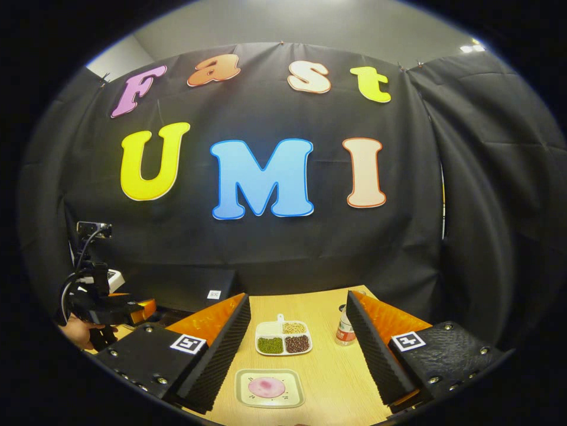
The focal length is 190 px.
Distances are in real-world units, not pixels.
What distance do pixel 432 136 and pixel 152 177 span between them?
3.696 feet

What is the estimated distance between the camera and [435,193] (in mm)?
597

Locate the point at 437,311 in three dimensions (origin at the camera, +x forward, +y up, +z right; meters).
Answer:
(0.585, -0.573, 0.783)

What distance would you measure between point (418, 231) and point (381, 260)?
21.5cm

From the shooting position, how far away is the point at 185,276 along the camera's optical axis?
460 millimetres

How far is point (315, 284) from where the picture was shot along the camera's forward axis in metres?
0.67

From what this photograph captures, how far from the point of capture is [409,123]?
576 millimetres

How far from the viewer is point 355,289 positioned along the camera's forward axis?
0.68 m

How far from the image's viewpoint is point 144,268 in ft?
1.84

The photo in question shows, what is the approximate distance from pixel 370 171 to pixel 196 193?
599 mm

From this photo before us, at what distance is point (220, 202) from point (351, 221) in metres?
0.45

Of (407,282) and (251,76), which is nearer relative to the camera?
(251,76)

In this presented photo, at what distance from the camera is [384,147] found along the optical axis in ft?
1.96

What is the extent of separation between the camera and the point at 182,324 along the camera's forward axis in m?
0.08

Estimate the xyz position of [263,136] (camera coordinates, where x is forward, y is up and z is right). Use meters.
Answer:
(0.563, 0.281, -0.067)

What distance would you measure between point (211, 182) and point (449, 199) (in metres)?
0.94

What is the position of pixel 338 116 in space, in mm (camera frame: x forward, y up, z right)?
(571, 394, 189)

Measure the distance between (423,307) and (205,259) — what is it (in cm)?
106.4

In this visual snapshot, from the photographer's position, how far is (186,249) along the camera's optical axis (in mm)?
595
